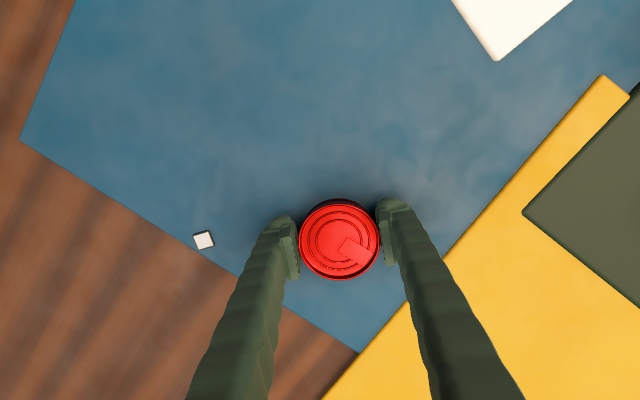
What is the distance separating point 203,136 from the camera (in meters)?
0.23

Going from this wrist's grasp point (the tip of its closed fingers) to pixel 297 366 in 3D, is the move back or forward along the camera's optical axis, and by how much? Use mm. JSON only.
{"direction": "forward", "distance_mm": 44}

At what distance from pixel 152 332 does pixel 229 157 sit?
0.18m

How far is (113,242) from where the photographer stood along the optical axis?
0.839 feet

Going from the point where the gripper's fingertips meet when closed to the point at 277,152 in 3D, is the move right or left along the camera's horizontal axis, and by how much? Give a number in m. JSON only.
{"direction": "left", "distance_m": 0.046}

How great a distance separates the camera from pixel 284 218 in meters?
0.23

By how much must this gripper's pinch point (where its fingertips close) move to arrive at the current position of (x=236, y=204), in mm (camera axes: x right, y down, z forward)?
(-80, -23, 6)

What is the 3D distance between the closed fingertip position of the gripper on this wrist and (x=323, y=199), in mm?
29

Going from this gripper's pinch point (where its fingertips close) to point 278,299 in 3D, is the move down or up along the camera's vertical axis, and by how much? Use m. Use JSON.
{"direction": "down", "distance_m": 0.026}

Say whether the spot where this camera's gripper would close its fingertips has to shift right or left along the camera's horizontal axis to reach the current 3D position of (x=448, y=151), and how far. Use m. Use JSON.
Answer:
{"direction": "right", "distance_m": 0.081}

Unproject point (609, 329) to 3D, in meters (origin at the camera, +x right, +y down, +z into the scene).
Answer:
(0.237, 0.106, 0.245)

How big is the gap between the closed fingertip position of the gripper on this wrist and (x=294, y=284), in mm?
60

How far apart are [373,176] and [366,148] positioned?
22mm

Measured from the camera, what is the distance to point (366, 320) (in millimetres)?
256

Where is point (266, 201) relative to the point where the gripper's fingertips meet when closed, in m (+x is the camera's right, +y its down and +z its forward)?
(-0.056, -0.025, 0.004)

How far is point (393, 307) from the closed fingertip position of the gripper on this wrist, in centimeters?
8.3

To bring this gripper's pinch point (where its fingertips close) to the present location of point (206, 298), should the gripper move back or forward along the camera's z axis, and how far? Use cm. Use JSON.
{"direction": "forward", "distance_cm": 3.2}

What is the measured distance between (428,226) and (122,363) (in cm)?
30.9

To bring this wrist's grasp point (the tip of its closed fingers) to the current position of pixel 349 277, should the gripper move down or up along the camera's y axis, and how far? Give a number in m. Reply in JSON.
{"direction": "down", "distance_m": 0.033}

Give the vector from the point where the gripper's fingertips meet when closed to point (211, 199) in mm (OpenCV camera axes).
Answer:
(-100, -26, 6)
